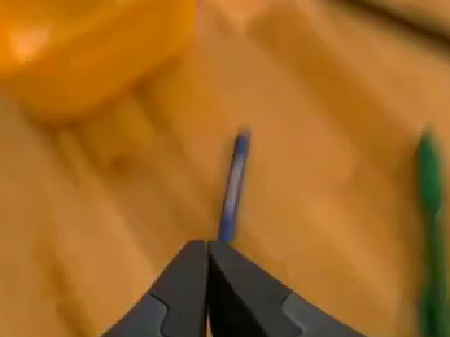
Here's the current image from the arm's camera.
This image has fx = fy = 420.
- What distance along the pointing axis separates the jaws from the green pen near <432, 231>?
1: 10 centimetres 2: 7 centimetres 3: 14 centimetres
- 1
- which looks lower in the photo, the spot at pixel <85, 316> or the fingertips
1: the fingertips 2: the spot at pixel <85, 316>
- 2
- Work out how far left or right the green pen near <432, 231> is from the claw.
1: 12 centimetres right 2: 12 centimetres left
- 1
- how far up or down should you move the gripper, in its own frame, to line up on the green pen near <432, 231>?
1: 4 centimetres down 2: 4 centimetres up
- 1
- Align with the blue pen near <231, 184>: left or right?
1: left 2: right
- 2
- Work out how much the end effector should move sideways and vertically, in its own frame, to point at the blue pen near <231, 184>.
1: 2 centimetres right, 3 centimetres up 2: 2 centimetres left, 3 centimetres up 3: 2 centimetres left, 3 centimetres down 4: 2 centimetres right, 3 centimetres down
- 4
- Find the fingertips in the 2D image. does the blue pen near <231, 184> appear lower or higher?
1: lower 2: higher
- 2
